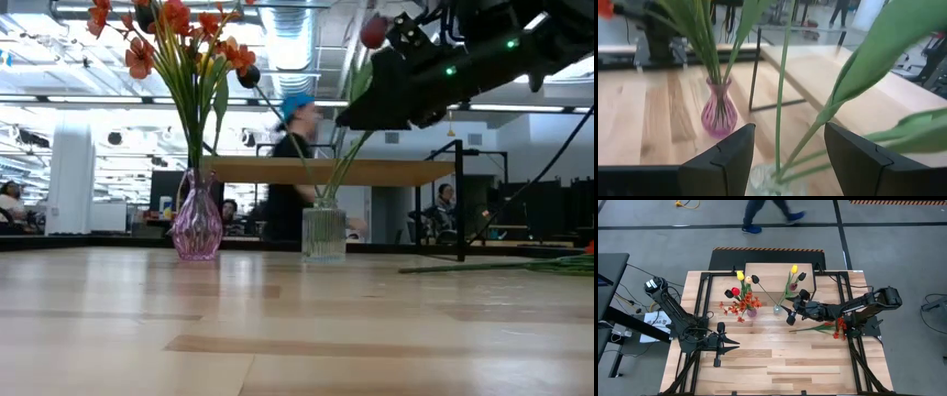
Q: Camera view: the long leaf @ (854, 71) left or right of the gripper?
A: right
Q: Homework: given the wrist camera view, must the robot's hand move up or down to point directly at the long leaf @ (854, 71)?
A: up
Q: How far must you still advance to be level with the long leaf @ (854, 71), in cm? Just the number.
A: 1.9
